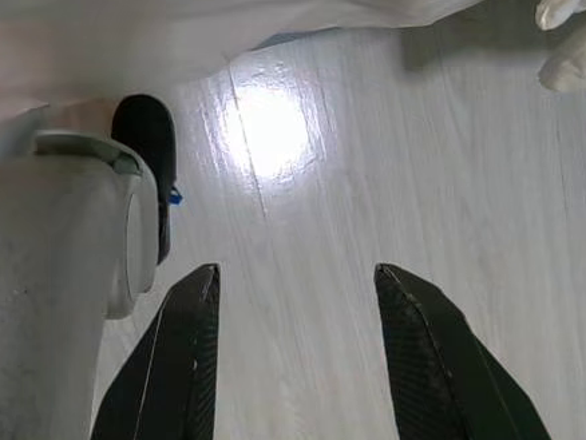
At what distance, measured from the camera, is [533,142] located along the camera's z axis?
709mm

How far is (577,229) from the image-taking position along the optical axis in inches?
29.66

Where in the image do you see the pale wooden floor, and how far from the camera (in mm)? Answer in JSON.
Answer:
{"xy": [385, 166], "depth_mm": 668}

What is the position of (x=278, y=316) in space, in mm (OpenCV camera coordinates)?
(-18, 121, 687)

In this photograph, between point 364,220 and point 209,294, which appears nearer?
point 209,294

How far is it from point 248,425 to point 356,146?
0.391m

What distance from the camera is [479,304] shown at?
0.737m

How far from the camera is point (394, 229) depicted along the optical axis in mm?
687

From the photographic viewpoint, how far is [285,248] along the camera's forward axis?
2.175ft

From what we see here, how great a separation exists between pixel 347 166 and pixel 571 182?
1.016 ft

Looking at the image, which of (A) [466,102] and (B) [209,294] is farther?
(A) [466,102]

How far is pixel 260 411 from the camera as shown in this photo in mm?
718

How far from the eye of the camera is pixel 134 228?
287 mm

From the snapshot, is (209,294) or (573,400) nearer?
(209,294)

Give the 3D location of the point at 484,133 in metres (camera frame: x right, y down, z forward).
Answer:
(0.237, -0.109, 0.690)

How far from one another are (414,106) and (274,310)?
0.302 metres

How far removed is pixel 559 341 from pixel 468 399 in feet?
2.621

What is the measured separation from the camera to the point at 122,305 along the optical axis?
0.275 m
